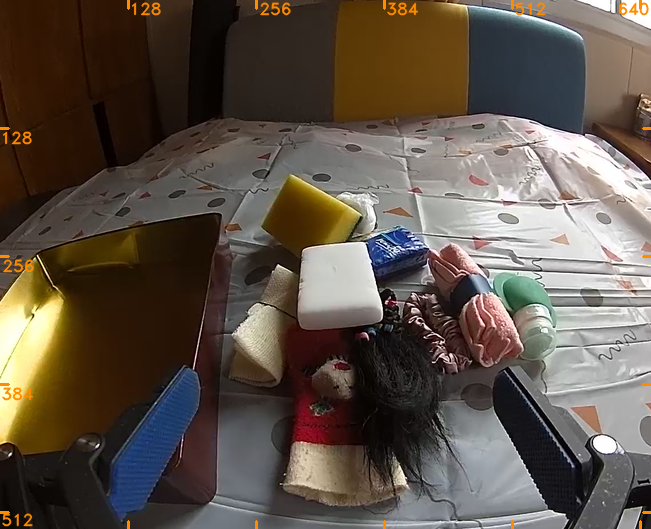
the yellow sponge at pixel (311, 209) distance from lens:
0.347 metres
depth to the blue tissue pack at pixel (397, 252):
0.334 metres
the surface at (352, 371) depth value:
0.223 metres
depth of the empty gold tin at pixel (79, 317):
0.315 metres
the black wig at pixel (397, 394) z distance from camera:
0.193 metres
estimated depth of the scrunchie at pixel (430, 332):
0.266 metres
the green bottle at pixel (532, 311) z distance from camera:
0.253 metres
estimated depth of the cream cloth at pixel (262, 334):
0.248 metres
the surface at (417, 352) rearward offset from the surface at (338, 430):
0.033 metres
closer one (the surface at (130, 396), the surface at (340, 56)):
The surface at (130, 396)
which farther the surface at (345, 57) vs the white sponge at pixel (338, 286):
The surface at (345, 57)
